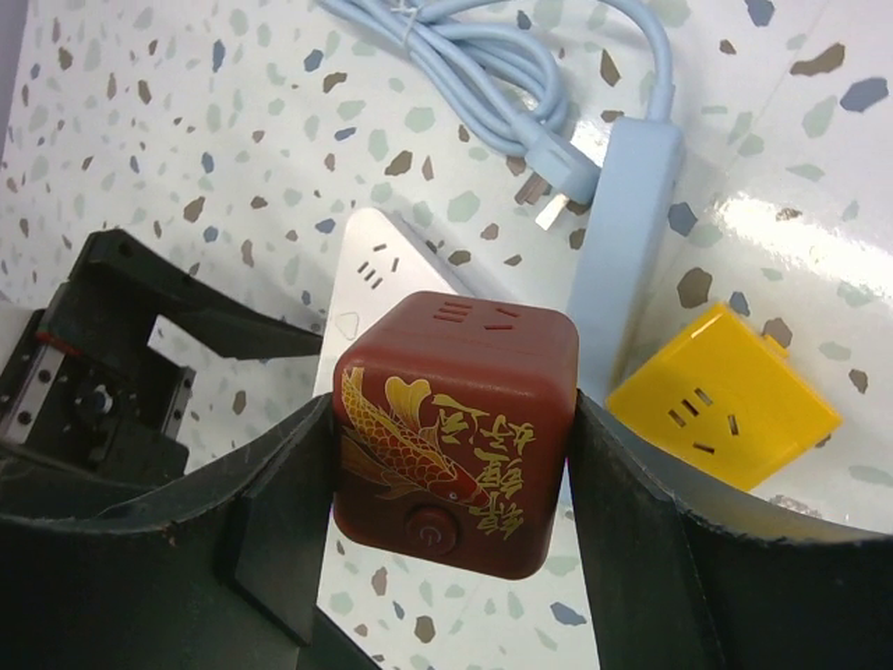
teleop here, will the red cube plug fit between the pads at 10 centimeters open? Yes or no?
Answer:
Yes
